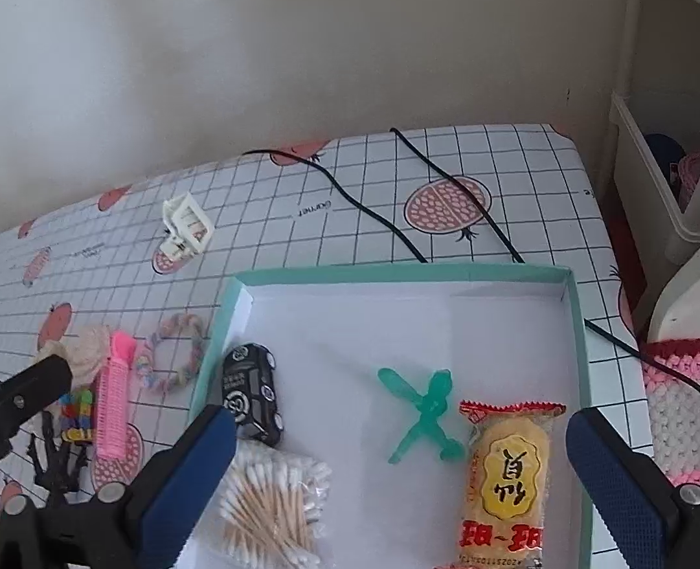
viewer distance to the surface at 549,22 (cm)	30.5
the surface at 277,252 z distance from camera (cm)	32.9
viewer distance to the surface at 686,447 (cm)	16.3
